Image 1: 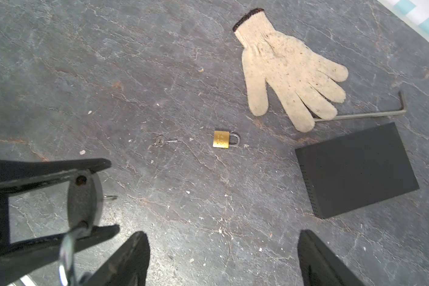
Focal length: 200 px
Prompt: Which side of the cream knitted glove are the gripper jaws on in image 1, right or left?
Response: left

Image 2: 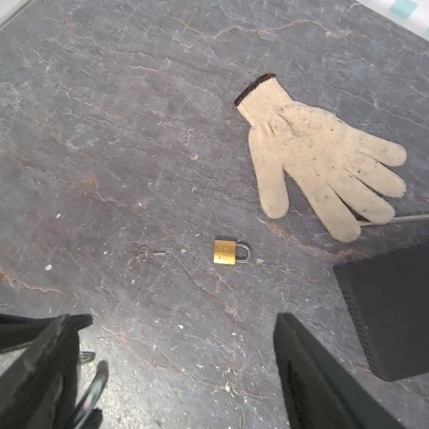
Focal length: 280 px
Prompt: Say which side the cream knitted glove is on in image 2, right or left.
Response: right

